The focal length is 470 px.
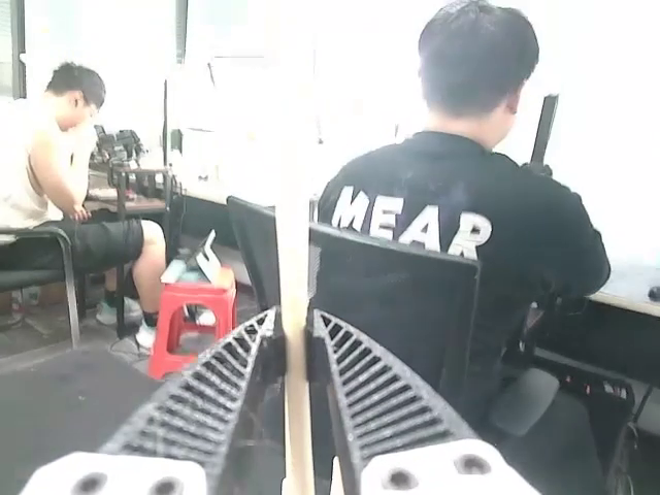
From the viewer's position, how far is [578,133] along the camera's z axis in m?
1.644

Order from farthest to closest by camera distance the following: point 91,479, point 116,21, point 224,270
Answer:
point 116,21 → point 224,270 → point 91,479

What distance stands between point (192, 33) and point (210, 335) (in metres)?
1.752

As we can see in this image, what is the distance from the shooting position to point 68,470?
0.233 ft

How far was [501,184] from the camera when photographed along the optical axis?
631 millimetres

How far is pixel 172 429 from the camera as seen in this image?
3.30 inches

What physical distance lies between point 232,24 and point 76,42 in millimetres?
935

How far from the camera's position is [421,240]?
66.0 cm

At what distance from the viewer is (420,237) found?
2.170 feet

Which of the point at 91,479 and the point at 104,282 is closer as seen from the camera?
the point at 91,479

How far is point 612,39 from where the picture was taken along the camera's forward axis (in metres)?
1.548

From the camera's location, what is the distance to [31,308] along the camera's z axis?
2018mm

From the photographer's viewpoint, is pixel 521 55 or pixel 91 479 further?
pixel 521 55

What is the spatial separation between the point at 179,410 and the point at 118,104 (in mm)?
2913

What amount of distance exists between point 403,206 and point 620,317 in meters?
0.851

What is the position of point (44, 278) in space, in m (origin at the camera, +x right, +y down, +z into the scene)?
(-0.975, 0.133, 1.641)

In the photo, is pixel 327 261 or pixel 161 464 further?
pixel 327 261

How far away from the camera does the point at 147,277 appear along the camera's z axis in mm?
1858

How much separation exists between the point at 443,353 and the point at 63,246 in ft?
4.704

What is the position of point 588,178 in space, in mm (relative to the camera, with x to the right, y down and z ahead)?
(923, -216, 1644)

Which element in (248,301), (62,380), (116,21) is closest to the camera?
(62,380)

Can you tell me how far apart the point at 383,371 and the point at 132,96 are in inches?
113.54

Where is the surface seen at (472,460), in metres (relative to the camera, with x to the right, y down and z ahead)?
(0.024, 0.036, 0.077)
